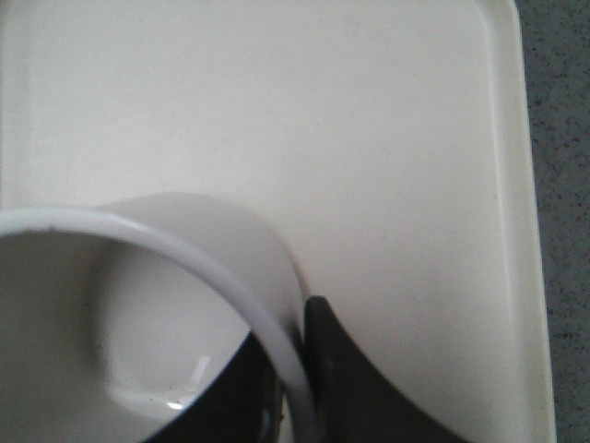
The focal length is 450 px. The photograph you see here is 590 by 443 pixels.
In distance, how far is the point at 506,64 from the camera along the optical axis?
0.199 metres

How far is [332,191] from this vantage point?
0.626ft

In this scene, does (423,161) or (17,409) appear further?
(423,161)

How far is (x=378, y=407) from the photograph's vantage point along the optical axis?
69 millimetres

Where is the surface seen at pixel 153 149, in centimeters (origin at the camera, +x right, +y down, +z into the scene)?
(-5.6, -2.4, 18.3)

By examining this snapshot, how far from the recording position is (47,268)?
140 millimetres

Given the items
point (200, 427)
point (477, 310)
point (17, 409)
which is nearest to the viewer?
point (200, 427)

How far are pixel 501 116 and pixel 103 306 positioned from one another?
18.1 cm

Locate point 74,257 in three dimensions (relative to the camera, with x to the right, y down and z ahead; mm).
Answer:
(-73, 16, 153)

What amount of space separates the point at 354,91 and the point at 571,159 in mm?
104

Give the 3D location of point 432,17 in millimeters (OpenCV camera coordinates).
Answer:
(62, -85, 202)

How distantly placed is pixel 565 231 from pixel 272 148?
0.135 metres

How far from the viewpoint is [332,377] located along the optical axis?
78 millimetres

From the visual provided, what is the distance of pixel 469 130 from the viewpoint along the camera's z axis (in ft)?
0.655

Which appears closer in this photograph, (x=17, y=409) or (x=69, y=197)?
(x=17, y=409)

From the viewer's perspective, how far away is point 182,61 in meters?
0.188

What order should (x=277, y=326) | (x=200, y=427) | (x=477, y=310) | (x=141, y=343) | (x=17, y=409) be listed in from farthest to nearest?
(x=477, y=310) → (x=141, y=343) → (x=17, y=409) → (x=277, y=326) → (x=200, y=427)

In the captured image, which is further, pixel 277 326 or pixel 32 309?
pixel 32 309

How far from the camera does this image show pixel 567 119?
0.208m

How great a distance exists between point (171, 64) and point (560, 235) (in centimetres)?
18.4

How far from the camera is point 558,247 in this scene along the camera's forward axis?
20.3cm

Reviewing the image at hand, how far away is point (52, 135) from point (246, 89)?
0.079m
